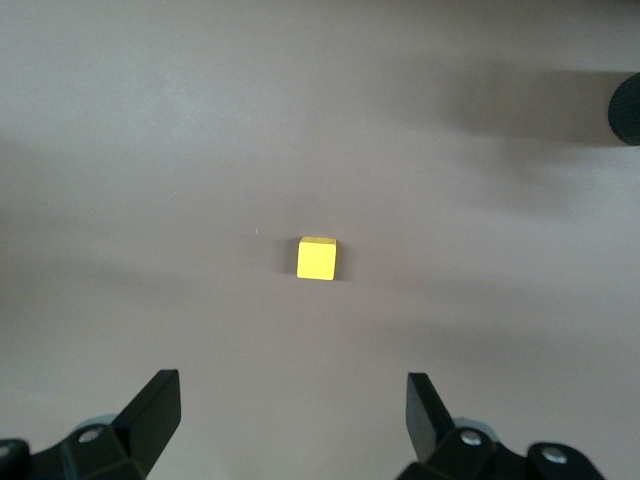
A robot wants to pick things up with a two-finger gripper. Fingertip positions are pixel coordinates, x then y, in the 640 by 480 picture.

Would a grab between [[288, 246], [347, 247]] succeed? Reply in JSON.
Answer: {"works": true}

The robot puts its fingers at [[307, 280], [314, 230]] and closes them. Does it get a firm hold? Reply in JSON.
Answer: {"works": true}

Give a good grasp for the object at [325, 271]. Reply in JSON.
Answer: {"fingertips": [[293, 254], [341, 258]]}

